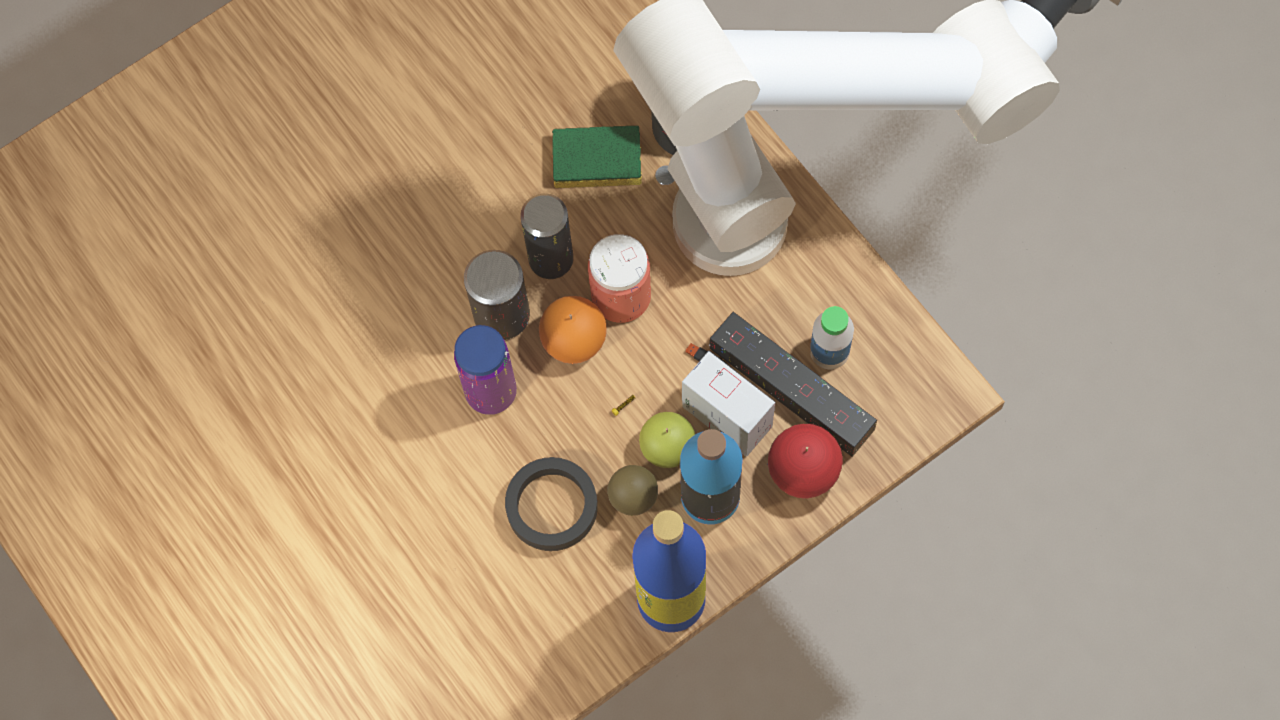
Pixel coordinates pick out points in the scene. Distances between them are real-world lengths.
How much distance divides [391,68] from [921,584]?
1.23 metres

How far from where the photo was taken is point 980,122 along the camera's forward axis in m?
2.27

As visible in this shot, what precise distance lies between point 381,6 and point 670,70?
699 mm

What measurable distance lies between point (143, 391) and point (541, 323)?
1.541 ft

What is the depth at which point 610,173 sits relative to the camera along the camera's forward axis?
8.518 ft

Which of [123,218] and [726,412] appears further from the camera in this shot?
[123,218]

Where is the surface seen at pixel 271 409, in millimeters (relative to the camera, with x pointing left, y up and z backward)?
(424, -57, -2533)

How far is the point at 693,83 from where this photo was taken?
83.12 inches

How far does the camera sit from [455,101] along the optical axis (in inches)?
104.81

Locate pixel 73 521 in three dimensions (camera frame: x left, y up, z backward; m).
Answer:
(0.641, -0.183, -2.492)

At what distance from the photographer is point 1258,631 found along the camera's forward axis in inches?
131.22

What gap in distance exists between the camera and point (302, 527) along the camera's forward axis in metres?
2.48

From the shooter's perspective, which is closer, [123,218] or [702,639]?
[123,218]

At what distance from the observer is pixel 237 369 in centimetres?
255.0

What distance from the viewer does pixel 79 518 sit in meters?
2.49

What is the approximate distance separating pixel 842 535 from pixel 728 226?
1.07 m
